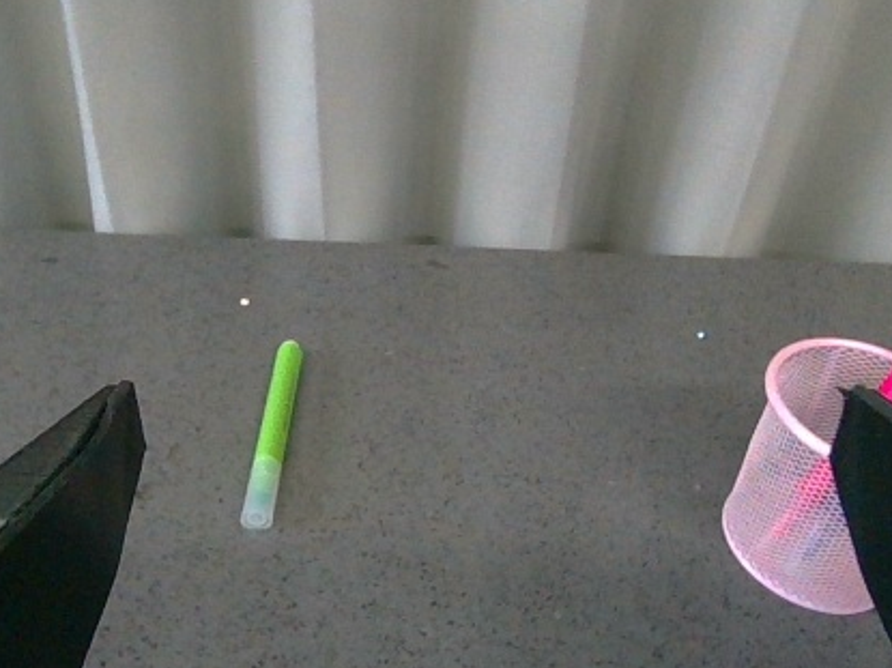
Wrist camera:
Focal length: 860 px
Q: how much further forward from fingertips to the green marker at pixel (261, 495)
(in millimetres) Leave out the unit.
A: 235
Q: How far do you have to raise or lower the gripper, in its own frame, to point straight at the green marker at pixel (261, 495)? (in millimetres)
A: down by 260
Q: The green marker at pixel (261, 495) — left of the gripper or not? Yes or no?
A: Yes.
